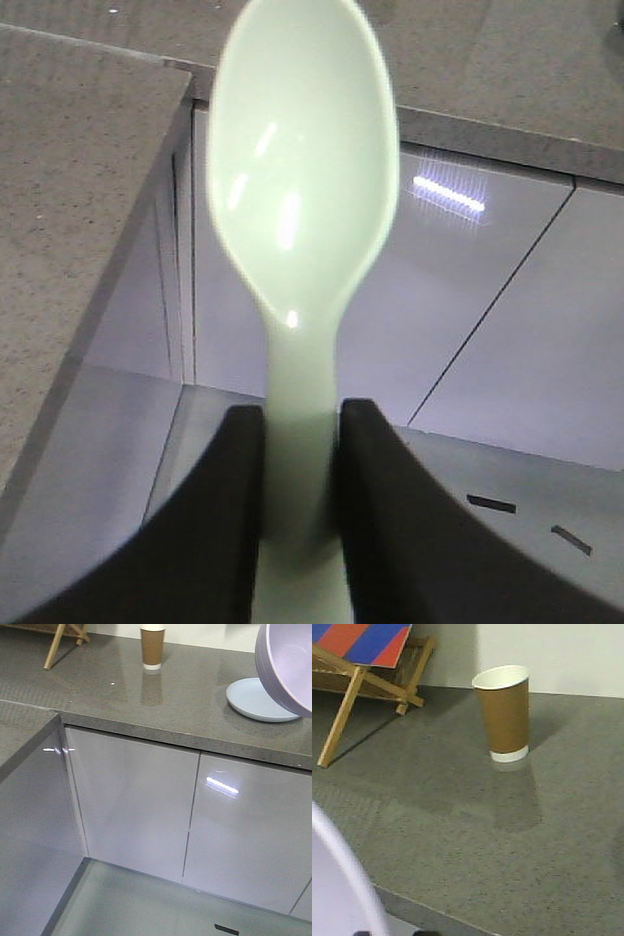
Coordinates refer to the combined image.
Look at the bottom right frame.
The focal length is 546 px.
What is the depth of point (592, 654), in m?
0.989
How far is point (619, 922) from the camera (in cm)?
56.0
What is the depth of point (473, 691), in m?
1.195
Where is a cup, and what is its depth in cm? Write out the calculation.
Location: (505, 712)
Opposite edges: (500, 666), (500, 763)
Apparent span = 763 - 666 = 97 px
True span: about 15.3 cm
Depth = focal length * true span / apparent span = 546 * 15.3 / 97 = 86.1 cm
